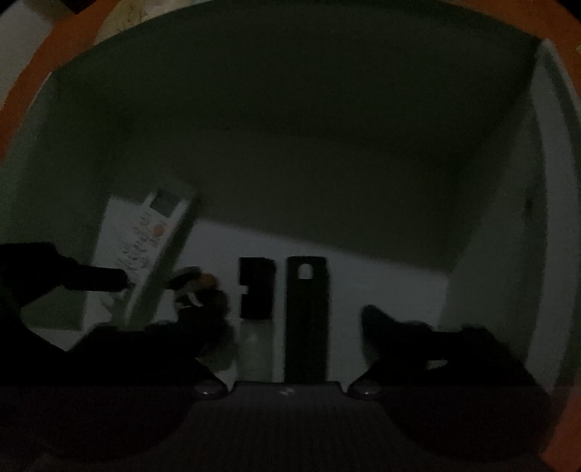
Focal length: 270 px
- Give me the direct distance from the spot at pixel (x=380, y=296) to the spot at pixel (x=154, y=438). Use centimetres. Digits only.
= 16.9
- Check the photo: how much farther is the spot at pixel (x=348, y=289) than the spot at pixel (x=226, y=439)? Use centimetres. Digits only.
= 14.3
- At what distance from the camera does the spot at pixel (x=177, y=401) appear? Use centimetres. Digits only.
= 5.2
- In this picture, how far from the camera is the spot at pixel (x=380, y=296)? Use centimetres. Digits only.
= 18.2
- dist the spot at pixel (x=226, y=439) to the spot at pixel (x=348, y=289)? Use centimetres. Digits only.
= 15.2
